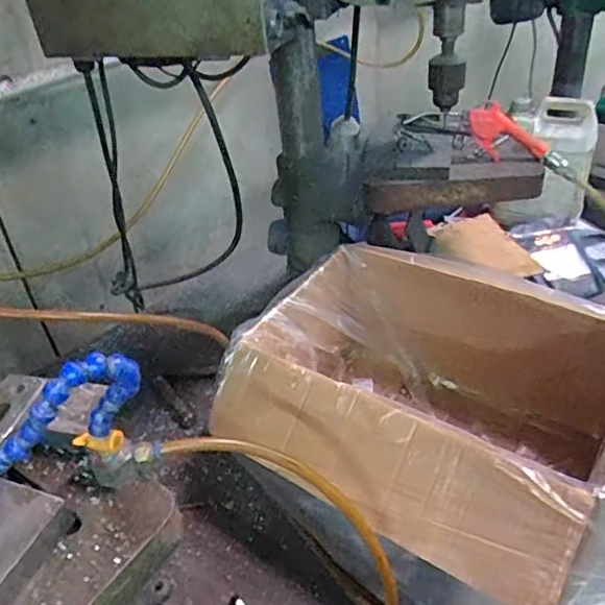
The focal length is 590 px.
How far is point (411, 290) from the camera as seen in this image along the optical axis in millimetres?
866

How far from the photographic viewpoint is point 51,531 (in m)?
0.417

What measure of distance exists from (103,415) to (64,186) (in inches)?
34.59

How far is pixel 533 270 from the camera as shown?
3.376ft

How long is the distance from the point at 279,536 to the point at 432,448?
27.6 centimetres

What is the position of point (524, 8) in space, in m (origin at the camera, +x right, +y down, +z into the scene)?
(0.556, -0.736, 1.486)

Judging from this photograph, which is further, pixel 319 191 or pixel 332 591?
pixel 319 191

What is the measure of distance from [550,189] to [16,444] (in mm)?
1100

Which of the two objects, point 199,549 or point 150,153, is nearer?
point 199,549

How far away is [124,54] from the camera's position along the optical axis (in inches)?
28.44

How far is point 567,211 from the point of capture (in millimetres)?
1214

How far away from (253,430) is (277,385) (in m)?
0.060

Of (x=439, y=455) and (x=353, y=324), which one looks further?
(x=353, y=324)

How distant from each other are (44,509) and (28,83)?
33.74 inches

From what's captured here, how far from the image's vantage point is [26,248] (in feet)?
3.788

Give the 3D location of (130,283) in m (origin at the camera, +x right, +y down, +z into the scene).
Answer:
(-0.326, -0.037, 1.125)

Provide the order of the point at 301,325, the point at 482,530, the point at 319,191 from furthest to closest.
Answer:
the point at 319,191 → the point at 301,325 → the point at 482,530

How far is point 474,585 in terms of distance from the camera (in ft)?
1.836

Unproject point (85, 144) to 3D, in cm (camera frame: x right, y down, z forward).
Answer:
(-42.8, -31.1, 116.6)

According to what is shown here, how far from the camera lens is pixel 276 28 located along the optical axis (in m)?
0.676

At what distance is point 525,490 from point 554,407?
0.304 meters

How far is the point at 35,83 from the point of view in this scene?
103.9cm

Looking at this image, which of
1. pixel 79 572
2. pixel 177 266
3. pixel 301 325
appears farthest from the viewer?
pixel 177 266
